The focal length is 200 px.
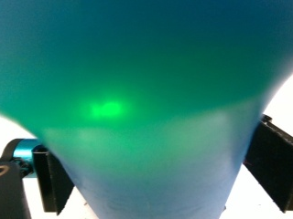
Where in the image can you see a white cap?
(139, 91)

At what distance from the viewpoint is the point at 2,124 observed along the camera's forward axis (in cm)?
21.8

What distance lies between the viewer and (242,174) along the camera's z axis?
6.38 inches

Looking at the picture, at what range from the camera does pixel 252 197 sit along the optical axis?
0.150 m

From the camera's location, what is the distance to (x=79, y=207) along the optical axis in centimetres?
15.3

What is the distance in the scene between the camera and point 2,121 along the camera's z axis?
22.1cm

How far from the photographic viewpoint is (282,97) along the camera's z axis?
0.212m

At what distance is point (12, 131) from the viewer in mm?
210

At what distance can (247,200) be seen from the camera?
149 mm
